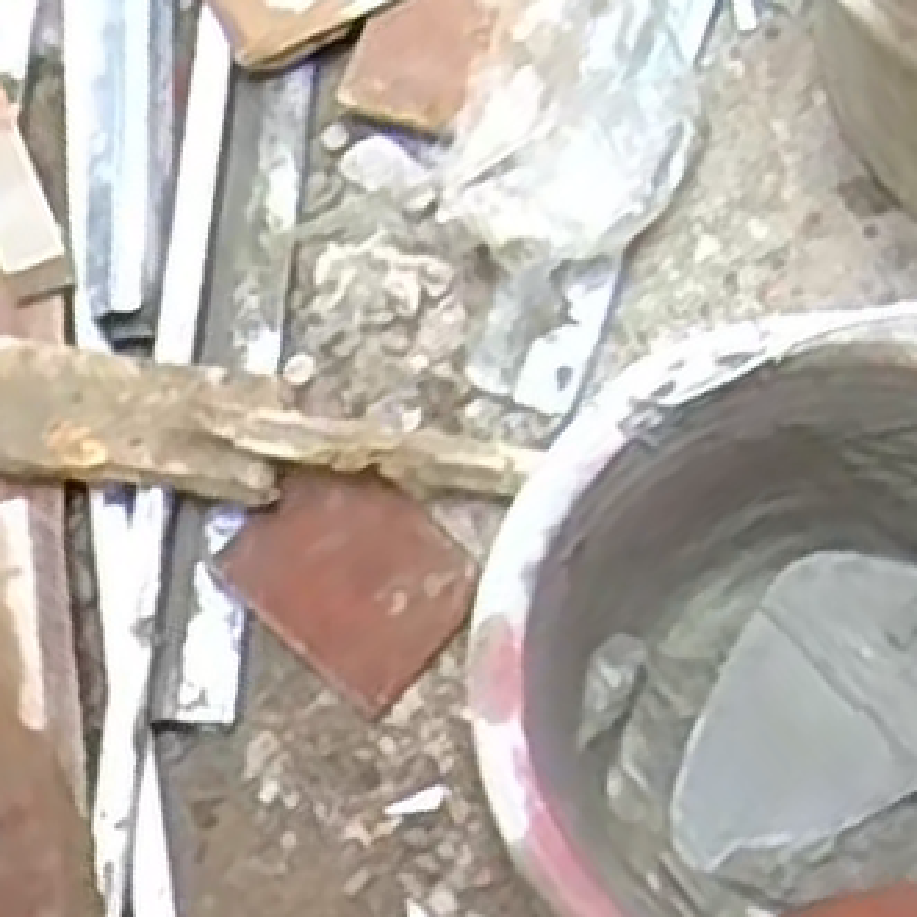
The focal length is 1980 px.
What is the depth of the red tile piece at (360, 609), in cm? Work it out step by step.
Endpoints: (249, 512), (416, 681)
Actual size ≈ 10.4 cm
Apparent size = sqrt((416 - 249)^2 + (681 - 512)^2) = 238 px
Depth = focal length * actual size / apparent size = 1980 * 10.4 / 238 = 86.5 cm
